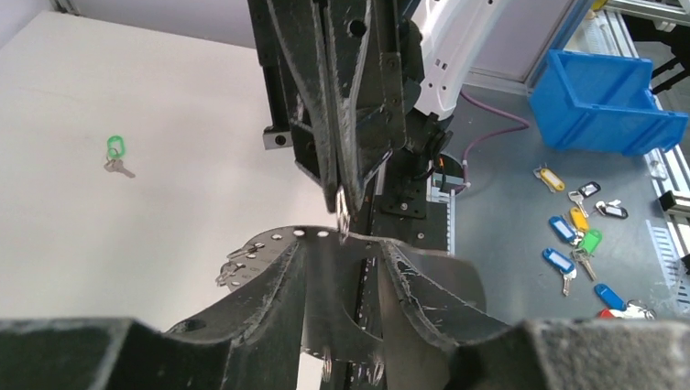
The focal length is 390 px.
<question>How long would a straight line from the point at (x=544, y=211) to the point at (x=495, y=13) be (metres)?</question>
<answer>0.35</answer>
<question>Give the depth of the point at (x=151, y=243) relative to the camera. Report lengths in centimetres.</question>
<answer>55</answer>
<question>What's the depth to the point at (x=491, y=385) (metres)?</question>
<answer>0.04</answer>
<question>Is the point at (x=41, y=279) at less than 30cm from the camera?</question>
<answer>No</answer>
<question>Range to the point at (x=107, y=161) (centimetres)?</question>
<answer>62</answer>
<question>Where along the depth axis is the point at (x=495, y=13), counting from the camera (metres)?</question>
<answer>0.45</answer>
